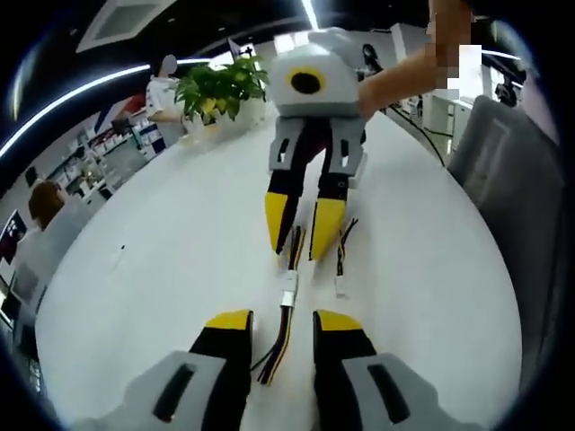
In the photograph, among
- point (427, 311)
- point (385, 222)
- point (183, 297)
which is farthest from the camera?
point (385, 222)

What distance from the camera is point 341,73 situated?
105 millimetres

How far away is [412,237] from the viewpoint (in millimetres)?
168

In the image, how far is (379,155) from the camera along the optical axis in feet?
1.02

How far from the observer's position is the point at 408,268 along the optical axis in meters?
0.14

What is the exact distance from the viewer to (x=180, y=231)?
0.26m

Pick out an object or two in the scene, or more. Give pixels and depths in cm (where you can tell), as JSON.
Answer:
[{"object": "white table", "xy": [162, 269], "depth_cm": 20.6}, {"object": "white JST connector", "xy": [288, 297], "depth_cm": 15.1}, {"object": "potted plant", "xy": [220, 90], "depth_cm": 48.2}, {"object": "thin multi-wire cable", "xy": [278, 352]}]

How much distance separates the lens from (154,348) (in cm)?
12.4

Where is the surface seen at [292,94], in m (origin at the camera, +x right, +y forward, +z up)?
(0.005, 0.131, 0.104)

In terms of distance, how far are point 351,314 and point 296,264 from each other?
7.1 centimetres

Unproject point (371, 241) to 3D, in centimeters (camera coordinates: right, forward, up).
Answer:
(8.7, 17.9, -2.0)

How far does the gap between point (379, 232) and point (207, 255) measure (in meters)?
0.20

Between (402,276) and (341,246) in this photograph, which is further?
(341,246)

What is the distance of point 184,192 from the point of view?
14.22 inches

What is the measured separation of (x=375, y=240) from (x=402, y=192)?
100mm

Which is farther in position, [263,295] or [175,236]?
[175,236]

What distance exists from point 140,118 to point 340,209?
18.464 ft

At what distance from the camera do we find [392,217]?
19.5cm
